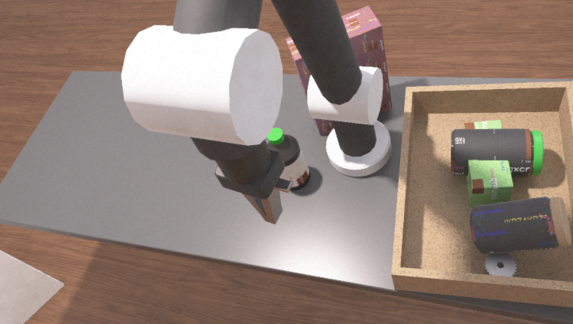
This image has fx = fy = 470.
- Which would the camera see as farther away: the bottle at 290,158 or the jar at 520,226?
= bottle
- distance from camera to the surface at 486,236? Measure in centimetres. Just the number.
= 74.6
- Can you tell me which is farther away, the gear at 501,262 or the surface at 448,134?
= surface at 448,134
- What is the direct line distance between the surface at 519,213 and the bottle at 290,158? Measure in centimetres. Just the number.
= 40.2
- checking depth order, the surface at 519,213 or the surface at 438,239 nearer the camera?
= surface at 519,213
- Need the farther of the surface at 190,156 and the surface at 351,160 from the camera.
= surface at 190,156
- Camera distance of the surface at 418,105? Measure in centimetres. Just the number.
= 98.4
